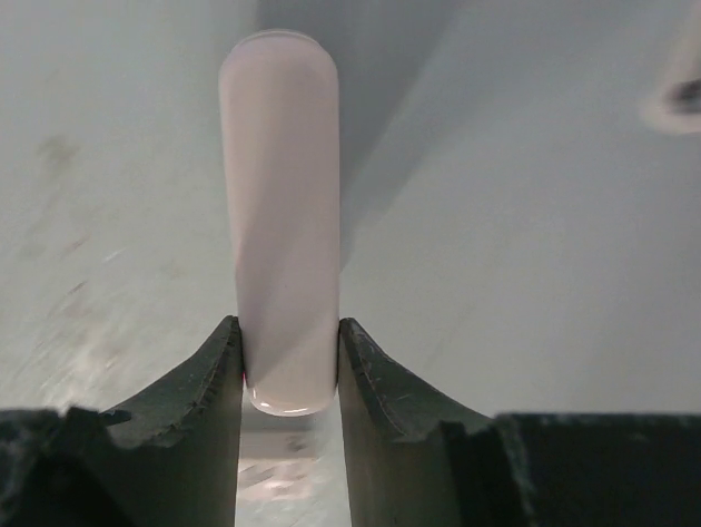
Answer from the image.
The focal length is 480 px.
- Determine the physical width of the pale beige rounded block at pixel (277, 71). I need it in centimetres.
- 2.7 cm
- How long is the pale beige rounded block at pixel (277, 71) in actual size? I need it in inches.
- 4.1 in
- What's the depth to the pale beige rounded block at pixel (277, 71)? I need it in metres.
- 0.105 m
